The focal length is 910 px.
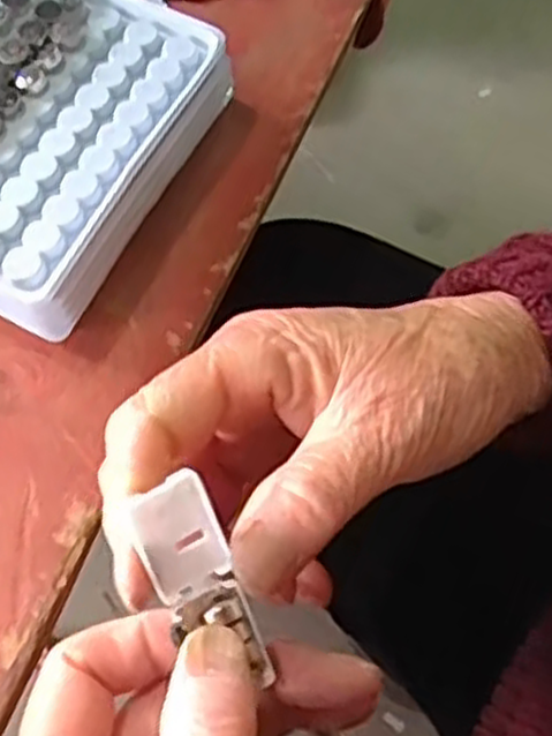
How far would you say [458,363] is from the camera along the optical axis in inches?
9.88

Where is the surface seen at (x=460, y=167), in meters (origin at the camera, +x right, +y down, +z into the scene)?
(0.225, -0.245, 1.122)

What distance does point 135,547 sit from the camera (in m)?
0.21

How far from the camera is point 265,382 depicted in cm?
24.1

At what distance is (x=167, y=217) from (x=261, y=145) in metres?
0.05

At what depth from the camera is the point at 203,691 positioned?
0.20 meters

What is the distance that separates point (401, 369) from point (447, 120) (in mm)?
935

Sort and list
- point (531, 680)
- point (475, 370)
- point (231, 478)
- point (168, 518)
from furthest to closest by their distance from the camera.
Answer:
1. point (531, 680)
2. point (231, 478)
3. point (475, 370)
4. point (168, 518)

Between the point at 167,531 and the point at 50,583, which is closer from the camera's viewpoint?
the point at 167,531

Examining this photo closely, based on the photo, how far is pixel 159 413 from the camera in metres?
0.23

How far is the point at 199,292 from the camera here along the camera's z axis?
1.046ft

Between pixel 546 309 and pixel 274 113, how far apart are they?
5.80 inches

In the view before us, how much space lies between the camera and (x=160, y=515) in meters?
0.21

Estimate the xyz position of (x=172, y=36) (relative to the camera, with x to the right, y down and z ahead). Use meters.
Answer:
(-0.039, -0.124, 0.334)

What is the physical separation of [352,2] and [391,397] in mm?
221

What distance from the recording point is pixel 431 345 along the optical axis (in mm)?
252

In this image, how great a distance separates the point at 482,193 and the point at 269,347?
941 millimetres

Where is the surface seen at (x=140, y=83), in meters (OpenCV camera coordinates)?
(-0.048, -0.101, 0.318)

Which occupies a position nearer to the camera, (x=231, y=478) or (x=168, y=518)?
(x=168, y=518)

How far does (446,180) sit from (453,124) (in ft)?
0.23

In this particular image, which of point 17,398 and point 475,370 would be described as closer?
point 475,370

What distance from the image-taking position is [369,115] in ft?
3.54

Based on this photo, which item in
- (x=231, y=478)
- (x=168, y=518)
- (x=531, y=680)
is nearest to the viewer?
(x=168, y=518)
